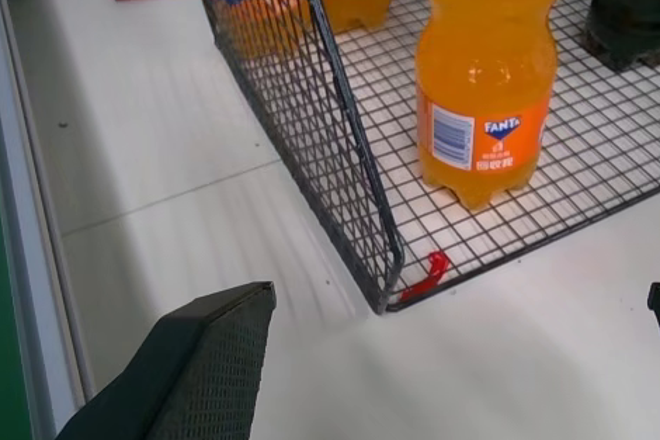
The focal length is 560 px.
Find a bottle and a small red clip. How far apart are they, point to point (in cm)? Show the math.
Bottle: at (489, 55), depth ≈ 22.2 cm
Small red clip: at (437, 264), depth ≈ 26.7 cm
Difference in the image plane ≈ 8.7 cm
Depth difference = 26.7 − 22.2 = 4.5 cm
Total distance = √(difference in the image plane² + depth difference²) = √(8.7² + 4.5²) = 9.8 cm
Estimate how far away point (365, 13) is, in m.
0.380
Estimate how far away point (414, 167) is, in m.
0.313
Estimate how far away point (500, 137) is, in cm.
24.5
